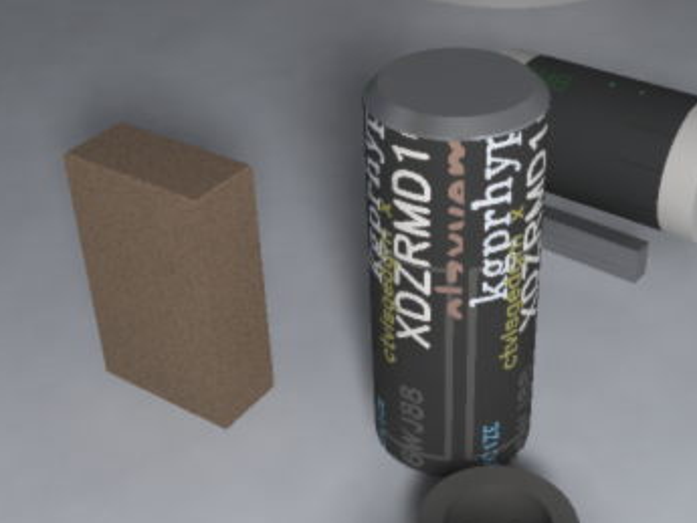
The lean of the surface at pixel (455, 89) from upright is 90 degrees.
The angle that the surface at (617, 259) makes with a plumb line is 0 degrees.
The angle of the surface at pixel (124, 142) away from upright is 90 degrees.
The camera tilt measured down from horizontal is 35 degrees.
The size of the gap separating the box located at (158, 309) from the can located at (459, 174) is 4 centimeters.
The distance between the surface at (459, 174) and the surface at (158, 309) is 13 centimeters.
